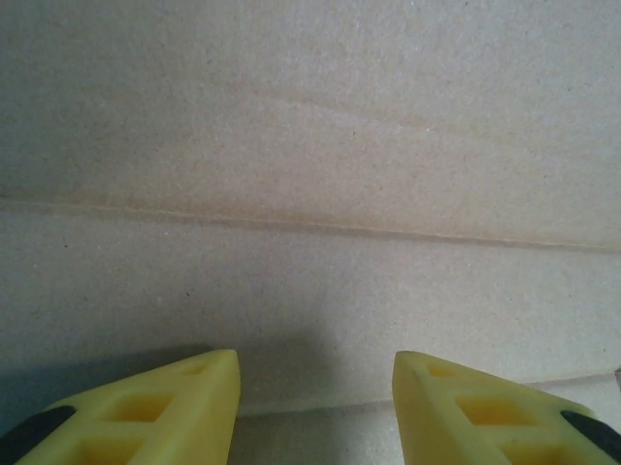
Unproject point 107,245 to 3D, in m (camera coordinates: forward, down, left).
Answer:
(0.096, 0.004, 0.052)

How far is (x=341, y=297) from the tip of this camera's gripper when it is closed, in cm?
3.0

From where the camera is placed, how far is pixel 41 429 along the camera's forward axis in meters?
0.06

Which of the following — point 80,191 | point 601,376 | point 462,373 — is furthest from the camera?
point 601,376

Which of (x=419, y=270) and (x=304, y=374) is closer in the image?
(x=304, y=374)

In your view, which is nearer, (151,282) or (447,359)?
(151,282)

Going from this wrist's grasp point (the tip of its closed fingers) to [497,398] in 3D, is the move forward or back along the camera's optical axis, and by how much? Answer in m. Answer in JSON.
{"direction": "back", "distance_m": 0.024}

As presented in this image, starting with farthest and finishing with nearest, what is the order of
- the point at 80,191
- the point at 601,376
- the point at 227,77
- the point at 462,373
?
the point at 601,376 > the point at 227,77 > the point at 80,191 > the point at 462,373

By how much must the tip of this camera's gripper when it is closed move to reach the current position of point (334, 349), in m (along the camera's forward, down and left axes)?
(0.020, 0.001, -0.006)

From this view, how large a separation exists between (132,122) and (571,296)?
7.21 inches

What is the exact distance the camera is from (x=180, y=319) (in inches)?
3.88

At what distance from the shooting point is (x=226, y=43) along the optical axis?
0.13 meters

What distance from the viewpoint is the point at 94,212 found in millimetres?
97

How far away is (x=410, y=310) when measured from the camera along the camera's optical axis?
127 millimetres

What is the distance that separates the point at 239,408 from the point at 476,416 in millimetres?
58

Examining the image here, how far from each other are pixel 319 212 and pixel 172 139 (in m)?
0.05

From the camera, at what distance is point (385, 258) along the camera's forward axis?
129 mm

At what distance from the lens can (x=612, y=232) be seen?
0.19 meters

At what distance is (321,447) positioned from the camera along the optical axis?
0.10 metres

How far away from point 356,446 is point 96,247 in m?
0.09

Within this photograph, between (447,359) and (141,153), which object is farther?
(447,359)

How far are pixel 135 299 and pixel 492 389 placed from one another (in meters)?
0.08

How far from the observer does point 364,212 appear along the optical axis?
13.0 cm

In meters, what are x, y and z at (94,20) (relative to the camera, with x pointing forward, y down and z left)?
(0.111, -0.063, 0.064)

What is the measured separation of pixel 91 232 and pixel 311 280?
0.06 metres

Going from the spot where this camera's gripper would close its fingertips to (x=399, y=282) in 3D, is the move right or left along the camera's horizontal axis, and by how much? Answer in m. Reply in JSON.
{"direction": "right", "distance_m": 0.029}

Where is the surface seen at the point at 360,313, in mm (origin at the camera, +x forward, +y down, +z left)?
(119, 26, -16)
